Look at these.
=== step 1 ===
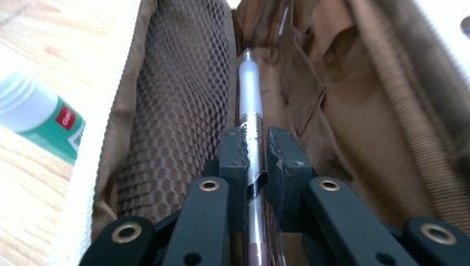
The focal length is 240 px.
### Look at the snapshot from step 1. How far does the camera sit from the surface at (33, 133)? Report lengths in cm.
I'd estimate 11 centimeters.

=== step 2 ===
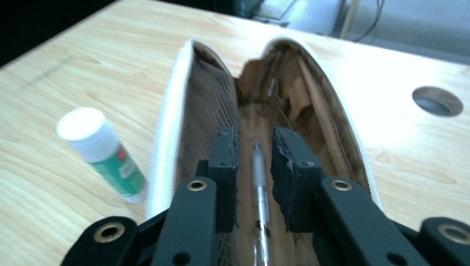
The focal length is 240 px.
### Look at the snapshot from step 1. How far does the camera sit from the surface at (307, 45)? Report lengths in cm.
About 12 centimeters from the camera.

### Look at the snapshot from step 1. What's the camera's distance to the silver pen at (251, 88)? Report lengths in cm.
14 centimeters, roughly.

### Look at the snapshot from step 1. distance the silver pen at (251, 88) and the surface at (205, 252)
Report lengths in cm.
approx 10 centimeters

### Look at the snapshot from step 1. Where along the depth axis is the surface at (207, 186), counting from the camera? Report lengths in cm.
Maybe 7 centimeters.

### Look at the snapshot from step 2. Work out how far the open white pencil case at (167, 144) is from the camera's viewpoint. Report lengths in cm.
11 centimeters or so.

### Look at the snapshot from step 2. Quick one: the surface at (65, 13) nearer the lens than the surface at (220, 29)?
nope

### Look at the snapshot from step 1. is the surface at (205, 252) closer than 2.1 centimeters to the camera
nope

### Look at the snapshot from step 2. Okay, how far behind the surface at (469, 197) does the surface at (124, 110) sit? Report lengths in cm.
Around 8 centimeters deeper.

